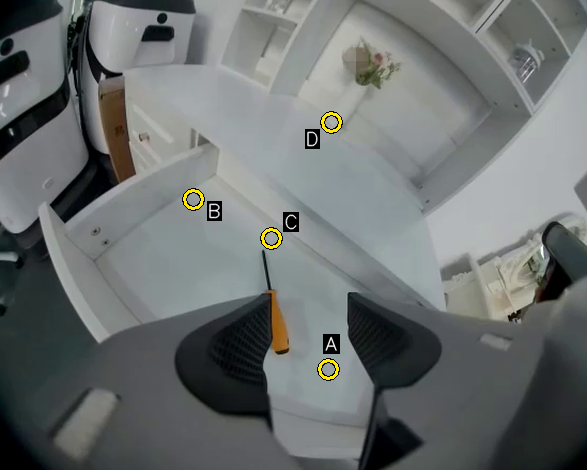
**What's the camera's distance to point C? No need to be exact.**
340 mm.

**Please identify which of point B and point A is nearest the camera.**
Point A.

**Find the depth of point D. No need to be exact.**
486 mm.

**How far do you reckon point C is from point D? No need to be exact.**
470 mm.

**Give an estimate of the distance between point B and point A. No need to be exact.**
420 mm.

